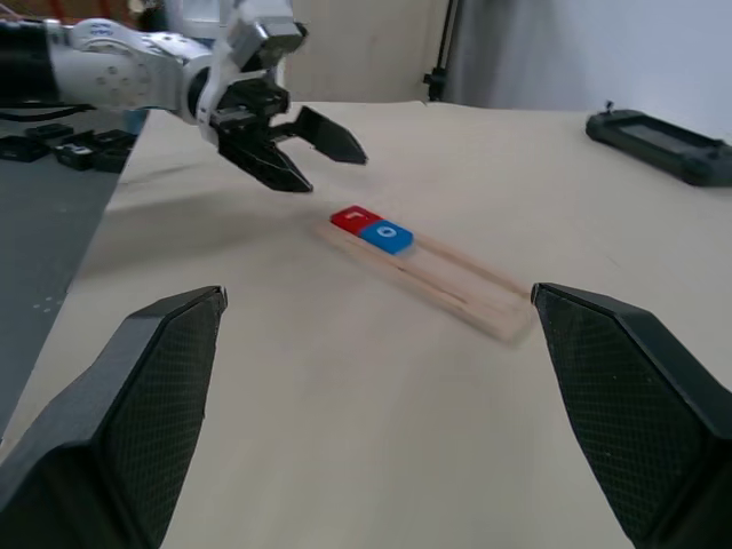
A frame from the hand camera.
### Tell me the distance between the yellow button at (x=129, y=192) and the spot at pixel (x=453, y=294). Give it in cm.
The camera can't see the yellow button from here.

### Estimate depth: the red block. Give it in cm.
39.8 cm

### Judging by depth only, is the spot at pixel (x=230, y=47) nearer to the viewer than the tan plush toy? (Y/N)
I can't find the tan plush toy in this picture.

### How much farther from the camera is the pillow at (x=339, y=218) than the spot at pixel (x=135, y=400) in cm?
This photo doesn't show any pillow.

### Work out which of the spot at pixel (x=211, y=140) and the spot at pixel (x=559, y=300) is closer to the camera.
the spot at pixel (x=559, y=300)

